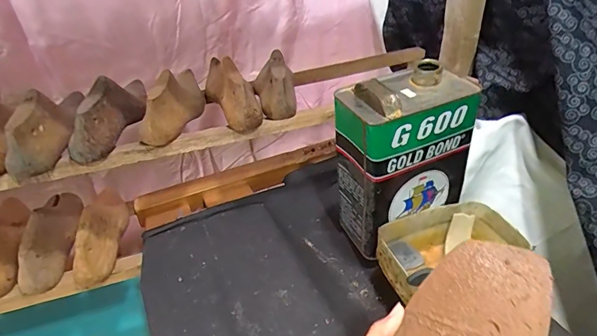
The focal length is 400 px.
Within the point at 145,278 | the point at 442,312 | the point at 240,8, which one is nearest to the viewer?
the point at 442,312

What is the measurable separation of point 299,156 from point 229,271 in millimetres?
300

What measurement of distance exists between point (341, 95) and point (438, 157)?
15.2cm

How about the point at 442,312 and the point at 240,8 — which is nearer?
the point at 442,312

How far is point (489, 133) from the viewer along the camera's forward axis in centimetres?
68.5

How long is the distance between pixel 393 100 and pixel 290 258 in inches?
11.10

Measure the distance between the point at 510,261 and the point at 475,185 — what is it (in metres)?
0.459

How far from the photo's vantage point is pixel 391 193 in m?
0.526

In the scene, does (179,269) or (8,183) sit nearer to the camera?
(8,183)

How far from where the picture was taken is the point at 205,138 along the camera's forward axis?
0.572 metres

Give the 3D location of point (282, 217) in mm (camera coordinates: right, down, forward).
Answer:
(-28, 87, 709)

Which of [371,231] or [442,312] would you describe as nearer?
[442,312]

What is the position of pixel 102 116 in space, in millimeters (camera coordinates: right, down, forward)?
(-258, -67, 526)

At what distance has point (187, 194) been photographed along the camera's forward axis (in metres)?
0.736

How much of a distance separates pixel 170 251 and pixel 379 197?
0.341m

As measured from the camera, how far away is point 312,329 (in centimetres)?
50.7

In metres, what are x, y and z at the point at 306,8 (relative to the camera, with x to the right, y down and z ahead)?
(0.020, -0.411, 1.029)

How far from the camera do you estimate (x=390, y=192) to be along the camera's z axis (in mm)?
524

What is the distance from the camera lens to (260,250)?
0.616 metres

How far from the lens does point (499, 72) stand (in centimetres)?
67.5

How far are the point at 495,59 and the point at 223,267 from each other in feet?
1.905

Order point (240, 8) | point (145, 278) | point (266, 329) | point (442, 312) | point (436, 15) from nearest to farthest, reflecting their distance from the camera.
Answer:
point (442, 312) → point (266, 329) → point (145, 278) → point (436, 15) → point (240, 8)

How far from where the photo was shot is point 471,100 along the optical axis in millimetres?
494
